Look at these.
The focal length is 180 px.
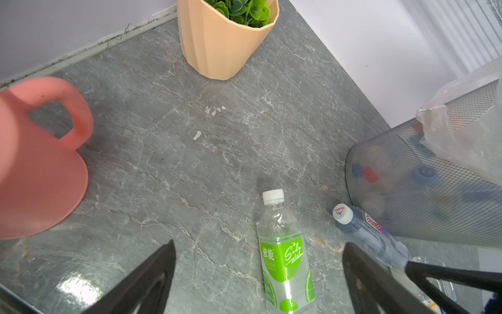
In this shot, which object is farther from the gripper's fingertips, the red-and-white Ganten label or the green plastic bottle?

the red-and-white Ganten label

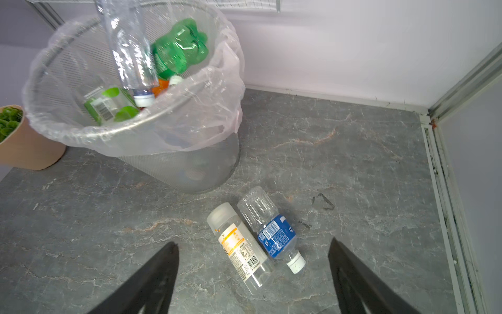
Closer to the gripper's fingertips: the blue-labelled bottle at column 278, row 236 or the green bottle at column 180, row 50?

the blue-labelled bottle

